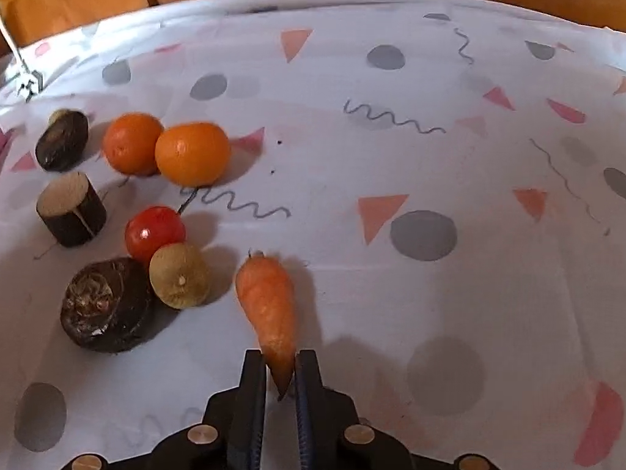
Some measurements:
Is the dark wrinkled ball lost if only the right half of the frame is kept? yes
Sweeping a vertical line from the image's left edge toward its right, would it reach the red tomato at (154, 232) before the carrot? yes
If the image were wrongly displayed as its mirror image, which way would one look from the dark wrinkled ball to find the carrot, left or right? left
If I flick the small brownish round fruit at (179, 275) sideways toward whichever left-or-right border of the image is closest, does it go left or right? left
